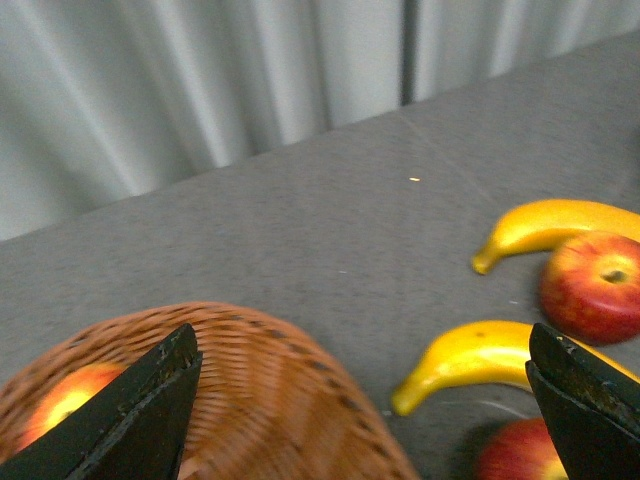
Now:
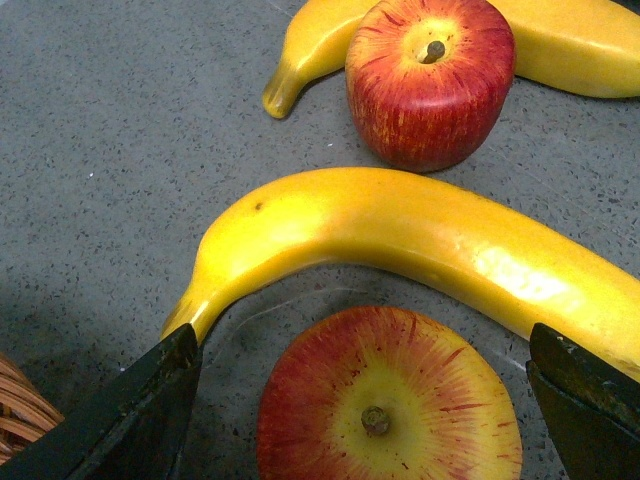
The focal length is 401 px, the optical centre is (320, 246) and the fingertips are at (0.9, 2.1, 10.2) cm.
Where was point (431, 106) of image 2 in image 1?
[609, 309]
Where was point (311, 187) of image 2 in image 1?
[519, 333]
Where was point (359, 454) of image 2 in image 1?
out of view
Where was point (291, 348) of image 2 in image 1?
[513, 428]
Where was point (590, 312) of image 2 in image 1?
out of view
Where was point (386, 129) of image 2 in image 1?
[573, 312]
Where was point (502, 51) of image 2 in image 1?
out of view
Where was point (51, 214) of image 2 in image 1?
[316, 289]
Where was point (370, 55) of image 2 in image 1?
[573, 266]
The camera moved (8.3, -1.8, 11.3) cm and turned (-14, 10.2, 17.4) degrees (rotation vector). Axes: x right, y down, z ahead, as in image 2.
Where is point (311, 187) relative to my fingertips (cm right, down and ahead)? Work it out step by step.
In image 1: (519, 333)
Lens distortion: small
Corrected for the turn = (519, 333) rotated by (14, -10.2, -17.4) degrees = (437, 184)
Disparity in x = 437 - 311 = 126 px
Pixels from centre = 437 - 320 = 117 px
Depth = (focal length * move right - pixels from centre * move ahead) / disparity = (401 * 8.3 - 117 * 11.3) / 126 = (3328.3 - 1322.1) / 126 = 2006.2 / 126 = 15.9 cm
Right of the camera = (x - centre x) * depth / focal length = (311 - 320) * 15.9 / 401 = -0.4 cm
Down from the camera = (y - centre y) * depth / focal length = (187 - 246) * 15.9 / 401 = -2.3 cm
Offset = (right, down, depth) - fingertips = (-0.4, -2.3, 15.9) - (0.9, 2.1, 10.2) = (-1.3, -4.4, 5.7) cm
Between the fingers? no
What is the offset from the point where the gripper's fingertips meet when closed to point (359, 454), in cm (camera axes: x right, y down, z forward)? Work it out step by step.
In image 1: out of view, so can't triangulate
Depth ~ 9.8 cm
Right of the camera = (x - centre x) * depth / focal length = (359 - 320) * 9.8 / 401 = 1.0 cm
Down from the camera = (y - centre y) * depth / focal length = (454 - 246) * 9.8 / 401 = 5.1 cm
Offset = (right, down, depth) - fingertips = (1.0, 5.1, 9.8) - (0.9, 2.1, 10.2) = (0.1, 3.0, -0.4) cm
Between the fingers? no
